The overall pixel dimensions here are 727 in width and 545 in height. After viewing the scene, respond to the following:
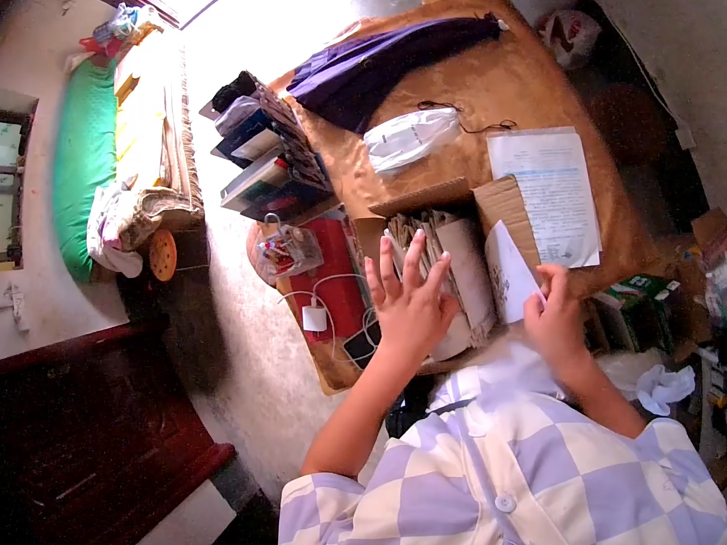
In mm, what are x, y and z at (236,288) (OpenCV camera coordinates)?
(-752, 94, 1715)

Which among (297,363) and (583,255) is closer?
(583,255)

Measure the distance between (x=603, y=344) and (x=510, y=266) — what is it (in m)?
1.02

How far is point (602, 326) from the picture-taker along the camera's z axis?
37.34 inches

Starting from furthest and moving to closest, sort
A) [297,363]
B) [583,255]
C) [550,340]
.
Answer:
[297,363]
[583,255]
[550,340]

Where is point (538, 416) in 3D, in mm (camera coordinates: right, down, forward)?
(146, 128, 216)

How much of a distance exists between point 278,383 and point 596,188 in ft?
5.93

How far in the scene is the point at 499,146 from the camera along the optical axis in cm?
56.5

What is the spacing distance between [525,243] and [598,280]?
14.22 inches

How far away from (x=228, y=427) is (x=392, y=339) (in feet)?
7.24

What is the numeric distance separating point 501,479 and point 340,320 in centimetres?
53.5

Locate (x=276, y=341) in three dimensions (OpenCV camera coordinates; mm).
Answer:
(-504, 386, 1687)

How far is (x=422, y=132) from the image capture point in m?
0.54

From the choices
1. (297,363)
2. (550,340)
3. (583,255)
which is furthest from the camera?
(297,363)

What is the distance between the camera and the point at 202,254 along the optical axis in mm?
1764

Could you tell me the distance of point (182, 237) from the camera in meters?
1.65

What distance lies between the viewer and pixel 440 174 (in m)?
0.61

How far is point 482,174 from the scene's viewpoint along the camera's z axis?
0.58 m

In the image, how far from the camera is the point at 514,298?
0.37m

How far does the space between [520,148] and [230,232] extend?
5.219 ft

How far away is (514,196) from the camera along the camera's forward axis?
35.3cm

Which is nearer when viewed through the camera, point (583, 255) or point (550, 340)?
point (550, 340)
